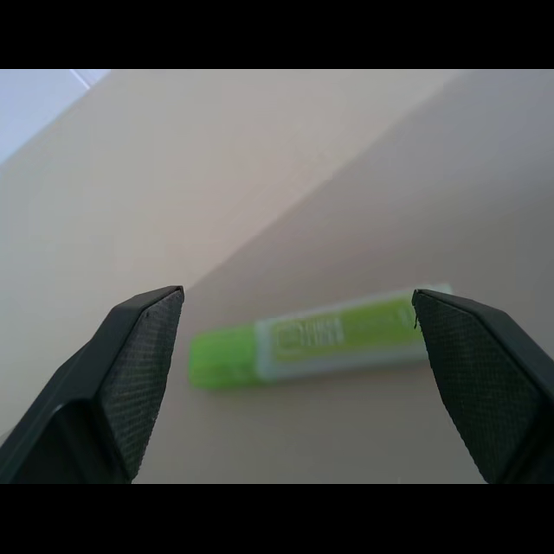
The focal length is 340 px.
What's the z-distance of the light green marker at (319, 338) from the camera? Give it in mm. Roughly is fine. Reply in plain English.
The distance between the lens and the light green marker at (319, 338) is 128 millimetres.
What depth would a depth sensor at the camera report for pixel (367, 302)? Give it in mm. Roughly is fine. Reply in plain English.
The distance between the lens and pixel (367, 302) is 124 millimetres.
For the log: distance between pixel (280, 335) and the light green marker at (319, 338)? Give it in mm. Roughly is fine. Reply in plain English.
Going straight from pixel (280, 335) to the light green marker at (319, 338) covers 17 millimetres.
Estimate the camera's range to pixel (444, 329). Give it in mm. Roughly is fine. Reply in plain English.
Relative to the camera, pixel (444, 329) sits at a depth of 83 millimetres.
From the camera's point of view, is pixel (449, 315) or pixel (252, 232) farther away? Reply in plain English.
Out of pixel (252, 232) and pixel (449, 315), the one further from the camera is pixel (252, 232).
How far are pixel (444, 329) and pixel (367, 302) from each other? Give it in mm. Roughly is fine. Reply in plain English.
The direct distance between pixel (444, 329) and pixel (367, 302) works out to 41 millimetres.
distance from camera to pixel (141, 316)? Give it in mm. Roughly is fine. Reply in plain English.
From the lens, pixel (141, 316) is about 73 millimetres away.
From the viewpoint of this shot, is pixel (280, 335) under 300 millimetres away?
Yes.
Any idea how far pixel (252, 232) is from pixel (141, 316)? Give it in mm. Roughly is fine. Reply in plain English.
The distance from pixel (252, 232) to pixel (141, 316) is 123 millimetres.
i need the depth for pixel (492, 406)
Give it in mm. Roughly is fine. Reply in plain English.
The camera is separated from pixel (492, 406) by 67 millimetres.
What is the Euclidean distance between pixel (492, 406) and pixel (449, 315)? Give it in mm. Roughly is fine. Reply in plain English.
The estimated distance from pixel (449, 315) to pixel (492, 406) is 22 millimetres.
